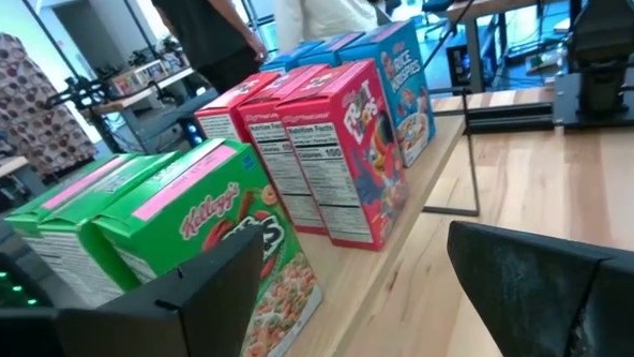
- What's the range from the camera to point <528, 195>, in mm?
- 478 mm
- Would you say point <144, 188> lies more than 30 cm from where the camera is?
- nope
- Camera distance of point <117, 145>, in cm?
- 324.1 cm
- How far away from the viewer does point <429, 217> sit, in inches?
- 20.1 in
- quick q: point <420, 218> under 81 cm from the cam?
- yep
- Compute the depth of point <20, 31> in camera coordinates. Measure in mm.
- 3396 mm
